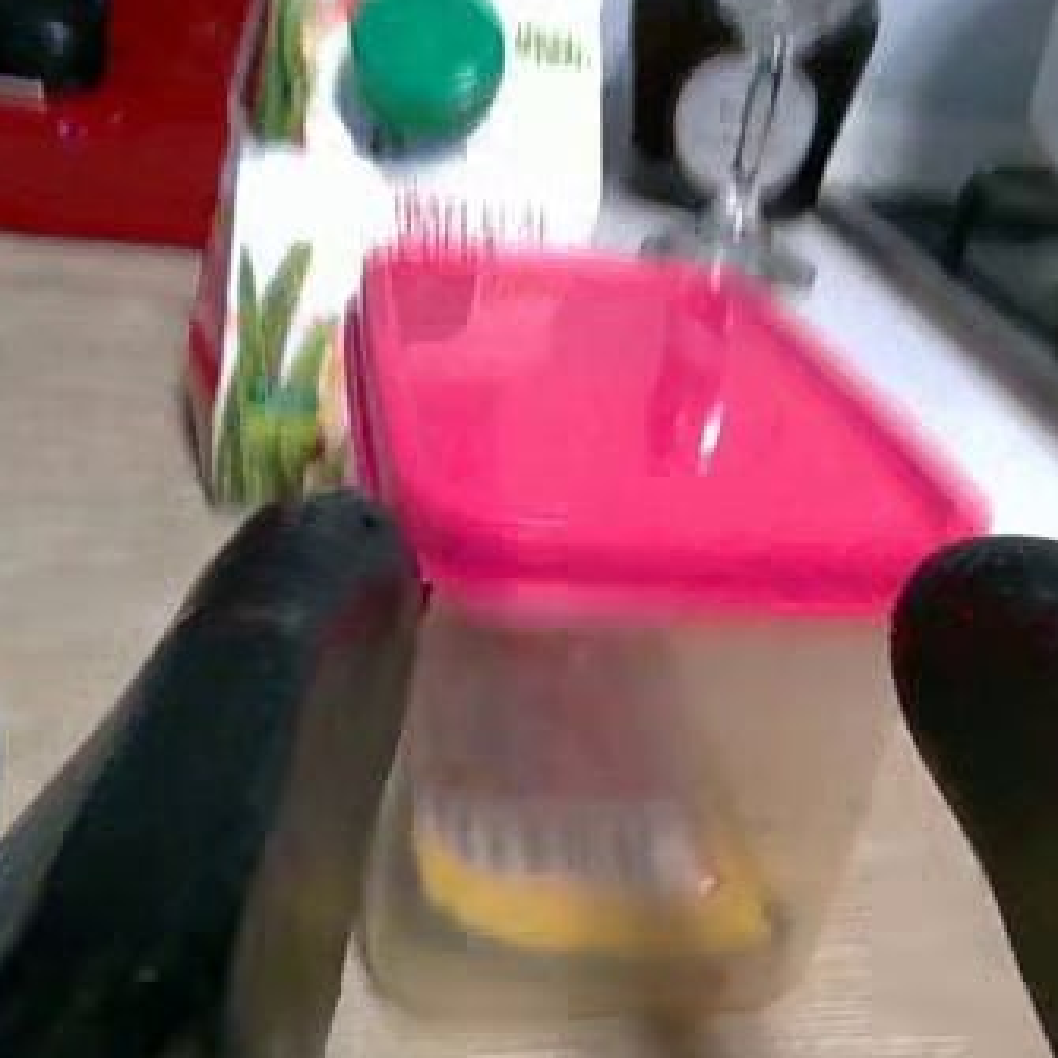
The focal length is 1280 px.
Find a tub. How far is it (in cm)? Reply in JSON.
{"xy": [633, 633], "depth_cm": 12.9}
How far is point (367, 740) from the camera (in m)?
0.09
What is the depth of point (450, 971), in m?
0.15
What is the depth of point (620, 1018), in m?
0.15
